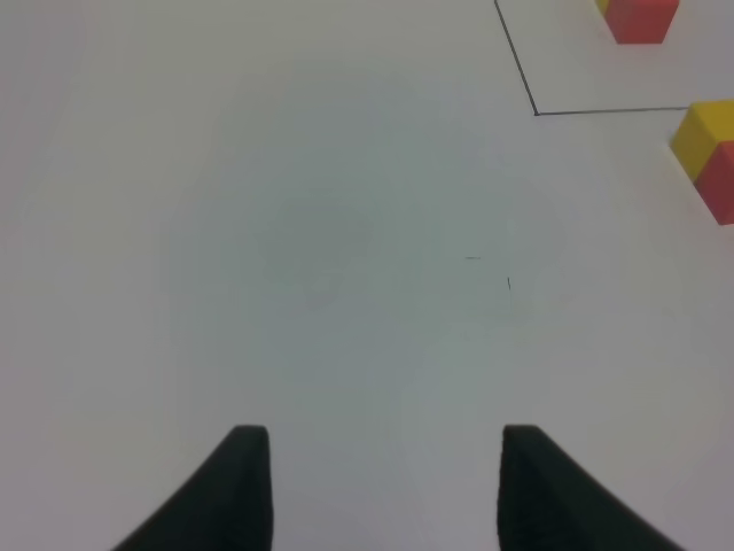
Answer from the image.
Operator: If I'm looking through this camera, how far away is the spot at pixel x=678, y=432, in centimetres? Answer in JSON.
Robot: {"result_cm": 30.3}
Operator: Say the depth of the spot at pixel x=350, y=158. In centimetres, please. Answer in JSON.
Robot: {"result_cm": 41.8}
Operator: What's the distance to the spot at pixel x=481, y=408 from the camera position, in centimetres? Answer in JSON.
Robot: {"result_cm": 30.9}
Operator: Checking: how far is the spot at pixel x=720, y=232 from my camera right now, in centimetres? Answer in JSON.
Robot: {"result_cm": 38.3}
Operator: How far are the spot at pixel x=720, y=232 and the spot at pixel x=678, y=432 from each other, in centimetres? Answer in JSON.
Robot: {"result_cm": 13.4}
